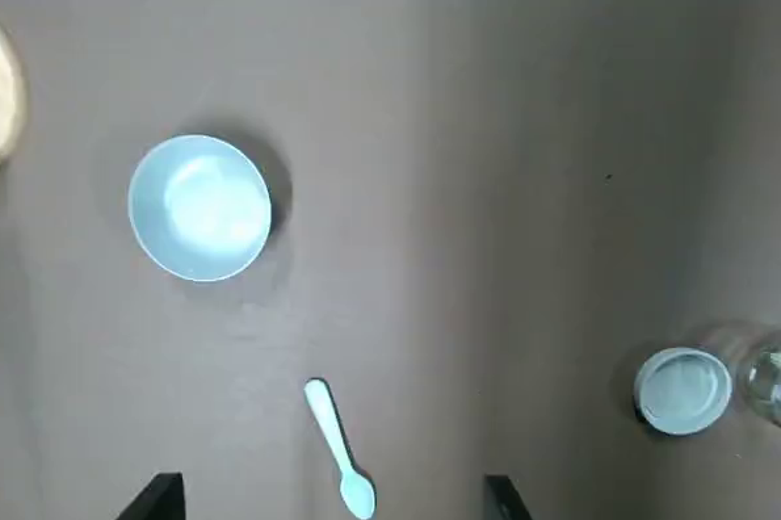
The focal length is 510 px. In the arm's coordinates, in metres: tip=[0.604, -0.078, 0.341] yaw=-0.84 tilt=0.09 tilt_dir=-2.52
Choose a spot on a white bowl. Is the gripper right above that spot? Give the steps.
White bowl: pixel (198, 200)
Spot straight below the gripper: (363, 295)
Gap right in the image ≈ -0.148 m
Gap up in the image ≈ 0.088 m
Image right, in the arm's axes = (cos(yaw), sin(yaw)) = (cos(-0.84), sin(-0.84)) = (0.667, -0.745)
Image up, in the arm's axes = (-sin(yaw), cos(yaw)) = (0.745, 0.667)
Move = gap right * image right + gap up * image up = -0.148 * (0.667, -0.745) + 0.088 * (0.745, 0.667) = (-0.033, 0.169) m
New position = tip + move = (0.604, -0.078) + (-0.033, 0.169) = (0.571, 0.091) m
Distance to move = sqrt((-0.033)^2 + 0.169^2) = 0.172 m
Lined up (within 0.02 m)? 0.172 >= 0.02, so no
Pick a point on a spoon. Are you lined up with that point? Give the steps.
Spoon: pixel (356, 489)
Spot straight below the gripper: (363, 295)
Gap right in the image ≈ -0.008 m
Gap up in the image ≈ -0.201 m
Image right, in the arm's axes = (cos(yaw), sin(yaw)) = (cos(-0.84), sin(-0.84)) = (0.667, -0.745)
Image up, in the arm's axes = (-sin(yaw), cos(yaw)) = (0.745, 0.667)
Move = gap right * image right + gap up * image up = -0.008 * (0.667, -0.745) + (-0.201) * (0.745, 0.667) = (-0.155, -0.128) m
New position = tip + move = (0.604, -0.078) + (-0.155, -0.128) = (0.449, -0.206) m
Distance to move = sqrt((-0.155)^2 + (-0.128)^2) = 0.201 m
Lined up (within 0.02 m)? 0.201 >= 0.02, so no
